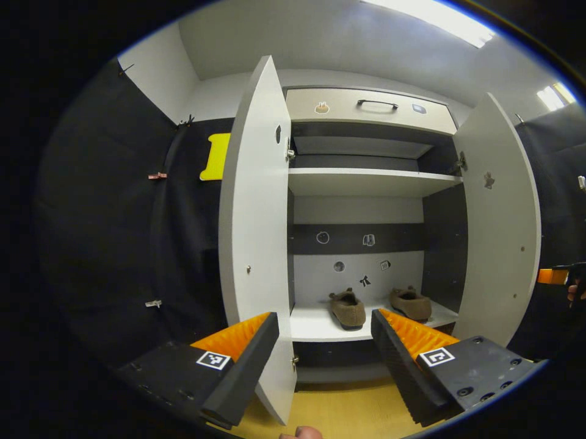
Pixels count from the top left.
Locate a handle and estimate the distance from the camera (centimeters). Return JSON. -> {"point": [377, 103], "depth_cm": 43.9}
